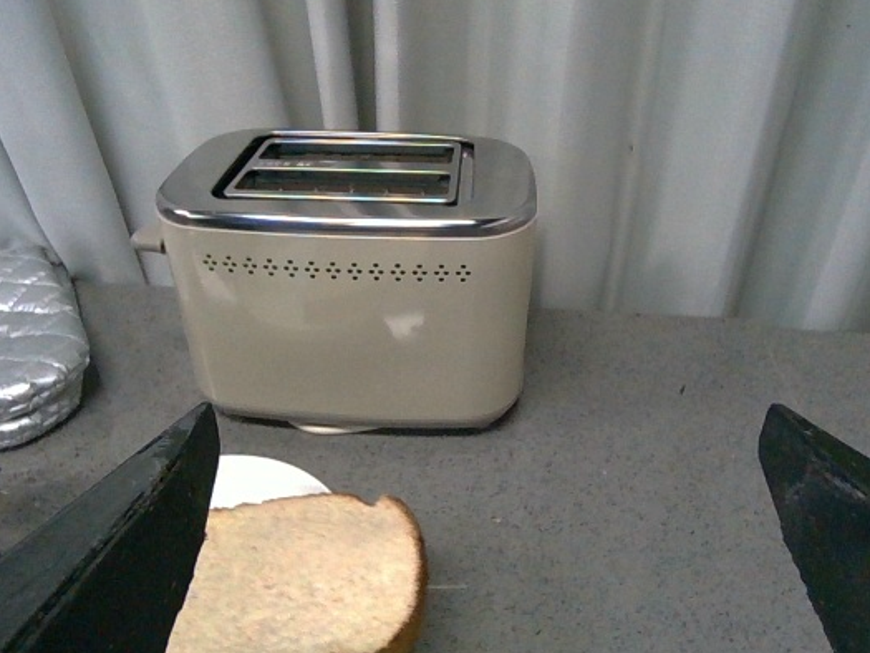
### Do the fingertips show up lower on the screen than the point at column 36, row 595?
No.

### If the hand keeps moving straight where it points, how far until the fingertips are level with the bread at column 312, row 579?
Roughly 121 mm ahead of the tips.

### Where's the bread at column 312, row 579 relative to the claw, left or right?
Left, as far as I can tell.

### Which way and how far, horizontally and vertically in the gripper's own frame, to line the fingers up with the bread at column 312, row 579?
Move the gripper 60 mm left and 212 mm down.

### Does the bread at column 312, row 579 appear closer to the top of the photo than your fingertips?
No.

